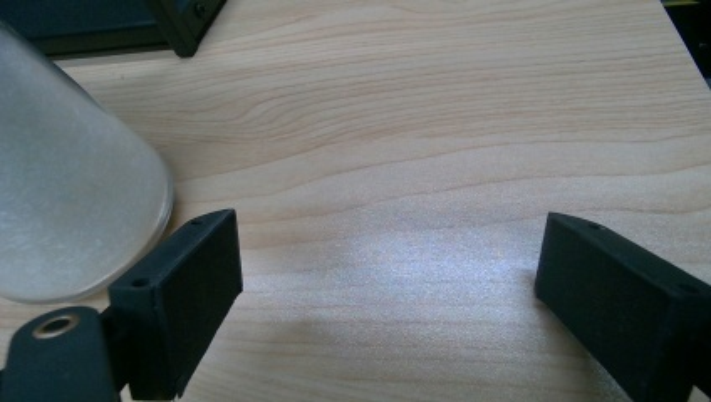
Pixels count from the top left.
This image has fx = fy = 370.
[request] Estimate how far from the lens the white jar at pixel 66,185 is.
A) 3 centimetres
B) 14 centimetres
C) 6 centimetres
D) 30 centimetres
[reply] B)
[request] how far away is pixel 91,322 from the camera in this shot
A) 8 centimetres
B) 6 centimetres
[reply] B)
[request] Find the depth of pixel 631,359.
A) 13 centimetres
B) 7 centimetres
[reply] B)
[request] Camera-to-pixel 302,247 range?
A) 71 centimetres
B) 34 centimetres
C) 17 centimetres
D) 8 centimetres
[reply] C)
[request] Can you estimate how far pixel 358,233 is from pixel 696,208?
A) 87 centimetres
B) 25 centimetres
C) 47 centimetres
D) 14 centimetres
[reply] D)
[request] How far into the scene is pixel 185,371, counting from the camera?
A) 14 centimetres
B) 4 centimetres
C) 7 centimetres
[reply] C)
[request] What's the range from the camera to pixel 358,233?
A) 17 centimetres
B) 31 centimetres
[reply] A)
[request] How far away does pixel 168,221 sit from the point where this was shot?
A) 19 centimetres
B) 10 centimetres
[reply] A)
